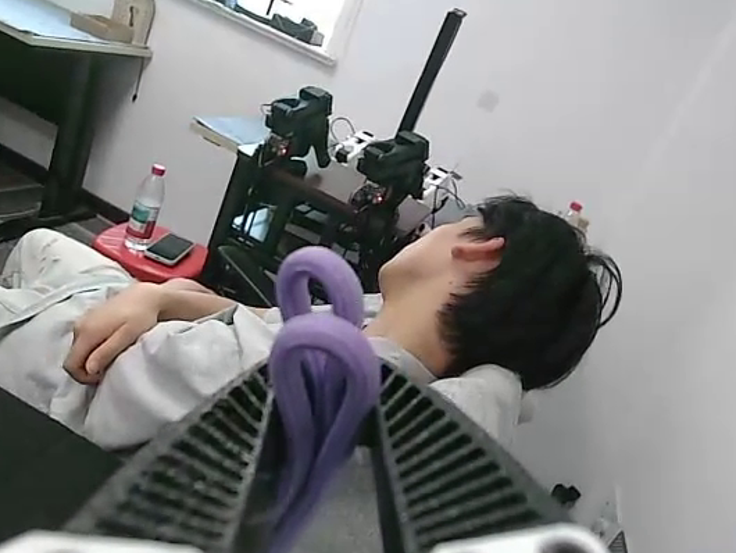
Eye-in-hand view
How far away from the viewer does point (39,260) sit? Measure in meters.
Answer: 1.1 m, roughly.
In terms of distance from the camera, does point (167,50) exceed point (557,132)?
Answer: Yes.
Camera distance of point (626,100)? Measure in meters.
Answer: Looks like 1.9 m.
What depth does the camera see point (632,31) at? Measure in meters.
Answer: Estimated at 1.9 m.
